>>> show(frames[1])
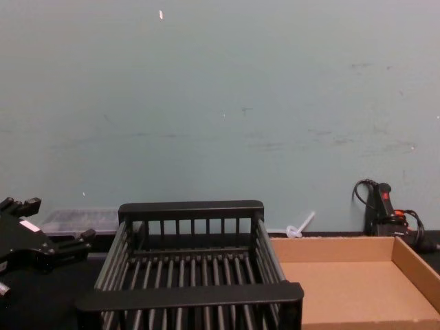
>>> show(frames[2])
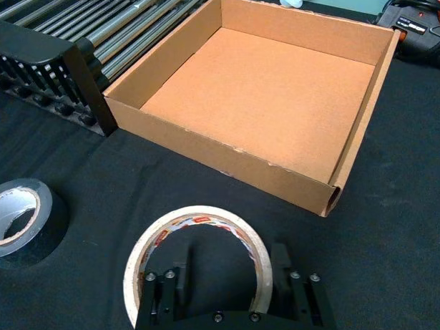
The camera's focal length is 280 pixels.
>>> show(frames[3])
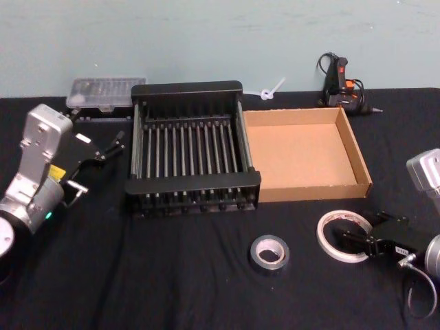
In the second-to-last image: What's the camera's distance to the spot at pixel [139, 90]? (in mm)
267 mm.
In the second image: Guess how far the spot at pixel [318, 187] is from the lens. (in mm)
178 mm.
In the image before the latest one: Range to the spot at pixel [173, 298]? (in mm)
141 mm.
